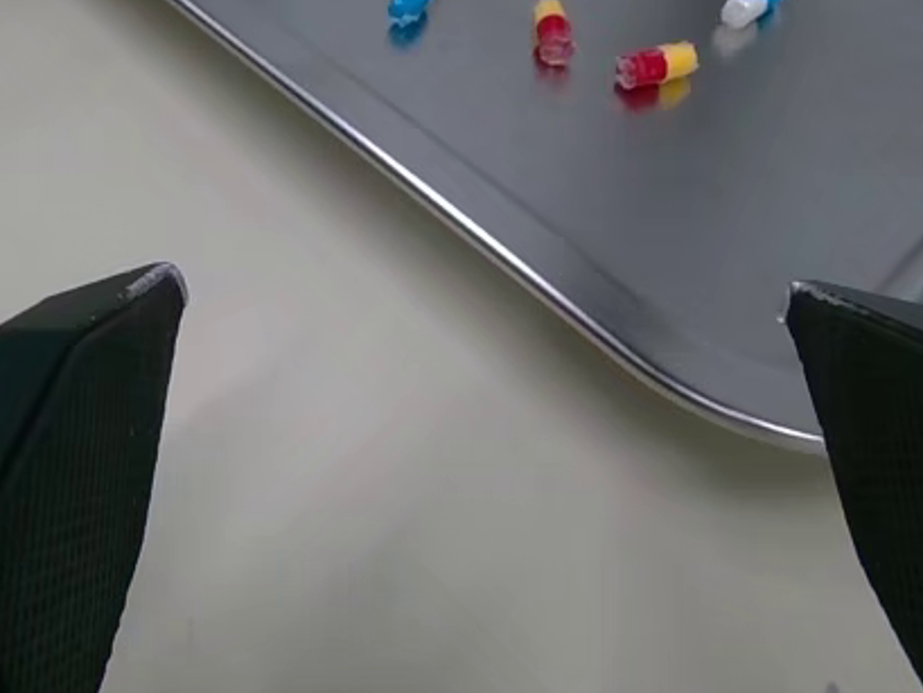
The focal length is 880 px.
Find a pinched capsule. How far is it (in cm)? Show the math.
Position in the image: (657, 66)
Opposite edges: (617, 73), (697, 57)
Apparent size = √((697 − 617)² + (73 − 57)²) = 82 px
Physical size ≈ 1.9 cm
Depth = focal length × physical size ÷ apparent size = 880 × 1.9 ÷ 82 = 20.4 cm
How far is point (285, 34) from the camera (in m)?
0.176
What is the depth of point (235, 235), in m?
0.172
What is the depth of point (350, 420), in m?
0.147
